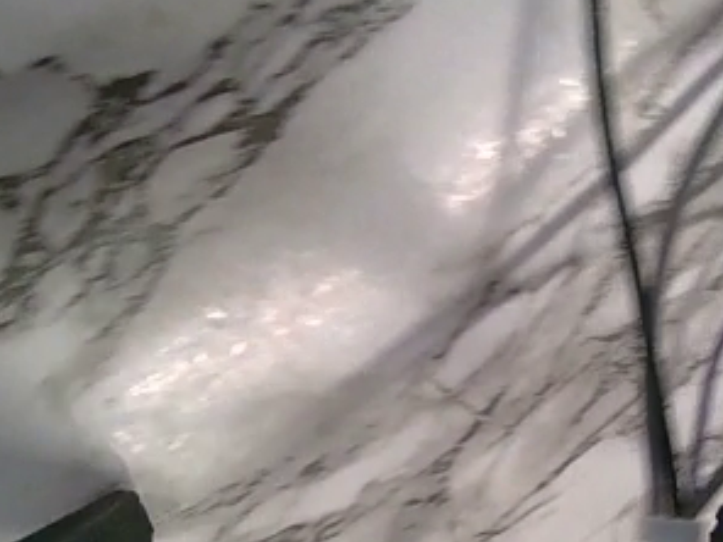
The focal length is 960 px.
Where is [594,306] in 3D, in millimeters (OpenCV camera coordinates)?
(42, 6, 171)

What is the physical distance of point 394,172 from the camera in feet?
0.465

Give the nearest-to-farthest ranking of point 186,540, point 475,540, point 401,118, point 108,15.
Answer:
point 108,15 → point 401,118 → point 186,540 → point 475,540

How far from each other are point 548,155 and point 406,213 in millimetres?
25

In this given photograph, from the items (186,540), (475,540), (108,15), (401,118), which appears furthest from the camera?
(475,540)

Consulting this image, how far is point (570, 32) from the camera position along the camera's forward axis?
0.142 meters

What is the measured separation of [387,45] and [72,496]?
8.1 cm

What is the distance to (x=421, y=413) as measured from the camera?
0.546 feet

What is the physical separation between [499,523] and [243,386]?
7.0 cm

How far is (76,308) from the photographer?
5.21 inches

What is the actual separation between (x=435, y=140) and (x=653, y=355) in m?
0.072

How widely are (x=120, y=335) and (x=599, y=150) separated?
0.079 m

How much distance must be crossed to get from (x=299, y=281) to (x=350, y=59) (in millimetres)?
33

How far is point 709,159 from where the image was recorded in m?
0.165

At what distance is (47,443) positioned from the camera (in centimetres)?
14.0

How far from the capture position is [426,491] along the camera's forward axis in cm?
17.7

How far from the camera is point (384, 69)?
133 millimetres

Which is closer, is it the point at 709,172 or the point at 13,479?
the point at 13,479

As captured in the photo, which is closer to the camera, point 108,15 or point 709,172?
point 108,15

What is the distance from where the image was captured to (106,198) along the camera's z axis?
0.127m

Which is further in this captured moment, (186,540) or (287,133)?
(186,540)

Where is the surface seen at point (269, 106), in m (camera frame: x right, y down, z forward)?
(-0.012, -0.021, 0.130)

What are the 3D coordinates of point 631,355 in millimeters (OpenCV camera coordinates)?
(52, 16, 181)
